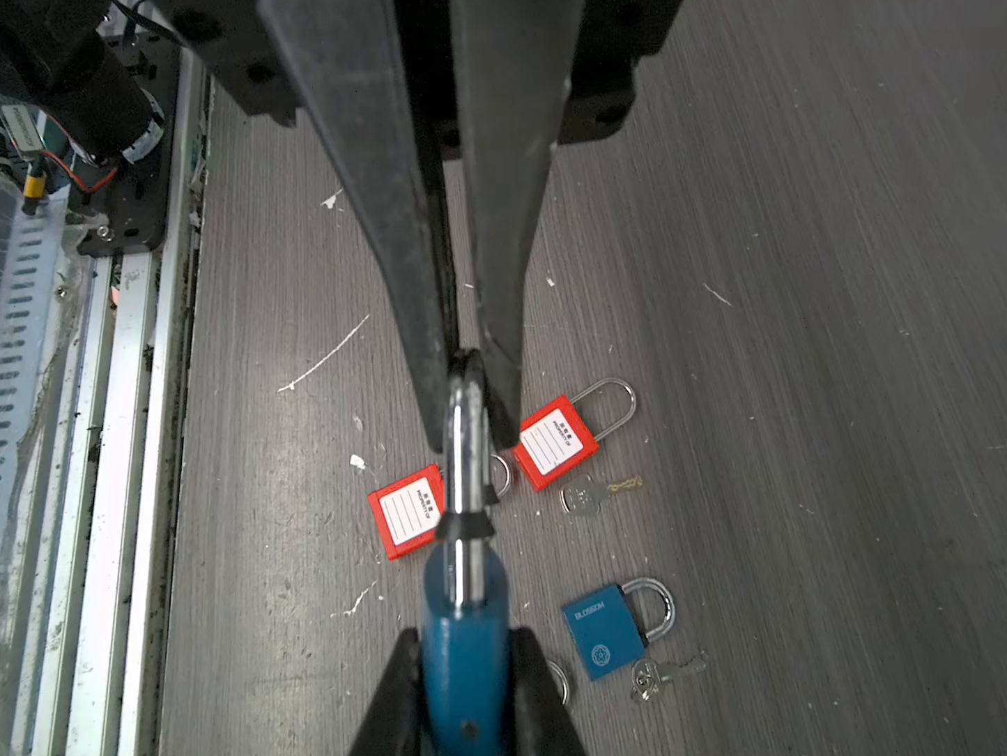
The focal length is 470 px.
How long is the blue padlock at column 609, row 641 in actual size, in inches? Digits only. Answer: 2.5
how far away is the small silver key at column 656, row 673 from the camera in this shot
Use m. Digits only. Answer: 0.266
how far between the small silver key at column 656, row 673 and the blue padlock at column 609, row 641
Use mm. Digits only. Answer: 35
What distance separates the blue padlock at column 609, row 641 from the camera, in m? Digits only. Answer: 0.259
